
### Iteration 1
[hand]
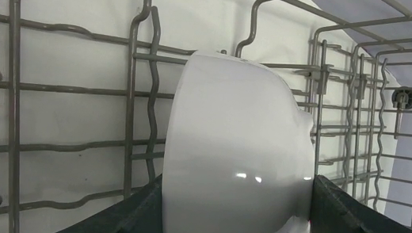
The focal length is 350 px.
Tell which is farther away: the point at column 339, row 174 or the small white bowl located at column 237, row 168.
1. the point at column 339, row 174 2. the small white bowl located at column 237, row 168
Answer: 1

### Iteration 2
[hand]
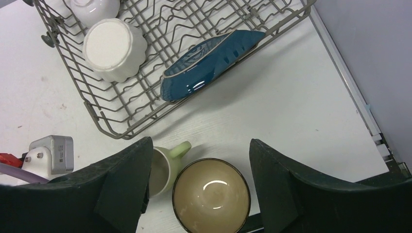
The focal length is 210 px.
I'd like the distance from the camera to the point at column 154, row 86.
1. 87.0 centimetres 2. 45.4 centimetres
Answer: 2
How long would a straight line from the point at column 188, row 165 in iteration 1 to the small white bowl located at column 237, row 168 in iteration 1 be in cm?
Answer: 1.6 centimetres
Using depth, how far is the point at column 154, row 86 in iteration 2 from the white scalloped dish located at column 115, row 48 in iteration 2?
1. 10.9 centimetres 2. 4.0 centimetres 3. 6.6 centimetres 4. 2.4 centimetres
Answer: 1
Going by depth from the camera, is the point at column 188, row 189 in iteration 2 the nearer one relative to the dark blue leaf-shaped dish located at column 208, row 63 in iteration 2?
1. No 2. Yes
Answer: 1
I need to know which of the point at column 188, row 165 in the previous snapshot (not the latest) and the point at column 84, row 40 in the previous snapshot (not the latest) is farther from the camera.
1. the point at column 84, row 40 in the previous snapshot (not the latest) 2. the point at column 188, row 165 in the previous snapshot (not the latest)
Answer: 1
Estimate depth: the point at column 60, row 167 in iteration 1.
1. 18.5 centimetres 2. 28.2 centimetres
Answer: 1
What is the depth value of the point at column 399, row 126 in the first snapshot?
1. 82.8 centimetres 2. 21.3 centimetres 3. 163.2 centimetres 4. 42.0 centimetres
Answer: 4
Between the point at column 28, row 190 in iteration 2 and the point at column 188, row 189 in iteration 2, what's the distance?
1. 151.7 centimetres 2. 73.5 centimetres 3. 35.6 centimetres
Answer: 3
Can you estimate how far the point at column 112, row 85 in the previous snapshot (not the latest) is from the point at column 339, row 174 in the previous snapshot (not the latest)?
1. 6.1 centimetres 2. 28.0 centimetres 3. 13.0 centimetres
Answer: 2
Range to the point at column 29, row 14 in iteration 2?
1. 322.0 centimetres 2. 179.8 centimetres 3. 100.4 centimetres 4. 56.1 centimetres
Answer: 4
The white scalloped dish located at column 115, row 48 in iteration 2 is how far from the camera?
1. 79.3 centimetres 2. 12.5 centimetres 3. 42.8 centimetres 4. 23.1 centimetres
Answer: 3
